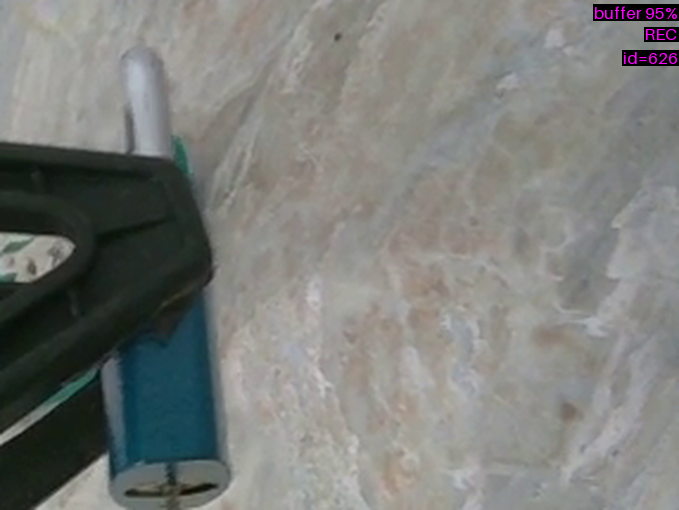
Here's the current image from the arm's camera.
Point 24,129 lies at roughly 56 cm from the camera.
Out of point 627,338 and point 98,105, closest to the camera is point 627,338.
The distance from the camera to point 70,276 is 10 cm.
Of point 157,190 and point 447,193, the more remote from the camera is point 447,193.
